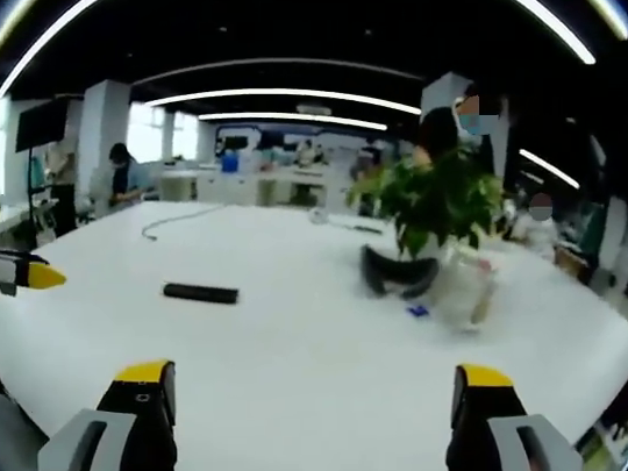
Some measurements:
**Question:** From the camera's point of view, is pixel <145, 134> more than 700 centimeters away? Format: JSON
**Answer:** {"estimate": false}

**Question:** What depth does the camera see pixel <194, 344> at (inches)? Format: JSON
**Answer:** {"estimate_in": 11.6}

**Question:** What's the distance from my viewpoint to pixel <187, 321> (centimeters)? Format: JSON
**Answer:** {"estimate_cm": 33.9}

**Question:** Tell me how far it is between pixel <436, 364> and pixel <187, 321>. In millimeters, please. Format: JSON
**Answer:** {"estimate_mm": 391}

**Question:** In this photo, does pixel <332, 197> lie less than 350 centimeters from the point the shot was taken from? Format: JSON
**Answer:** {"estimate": true}

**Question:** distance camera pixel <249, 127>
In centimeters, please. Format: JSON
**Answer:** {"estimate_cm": 434.1}

